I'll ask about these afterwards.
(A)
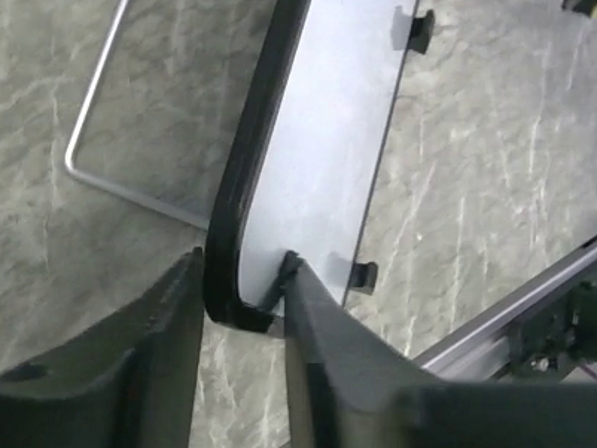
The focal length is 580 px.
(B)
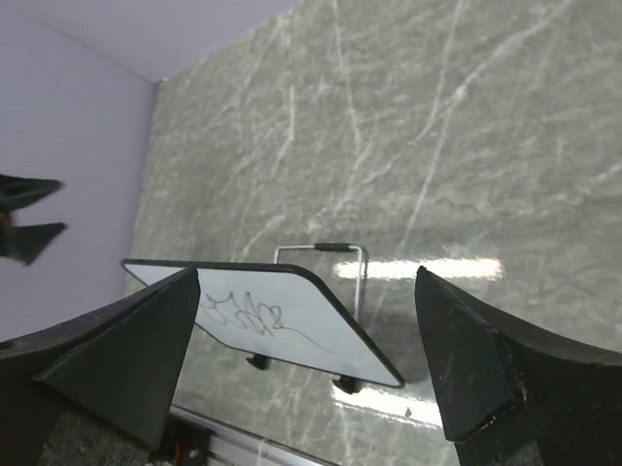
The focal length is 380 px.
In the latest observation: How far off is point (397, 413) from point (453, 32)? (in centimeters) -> That's roughly 45.0 centimeters.
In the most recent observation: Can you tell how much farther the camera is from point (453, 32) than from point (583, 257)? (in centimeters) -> Something like 12.6 centimeters.
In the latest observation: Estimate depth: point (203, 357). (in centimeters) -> It's 62.6 centimeters away.
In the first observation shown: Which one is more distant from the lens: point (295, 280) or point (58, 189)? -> That's point (58, 189).
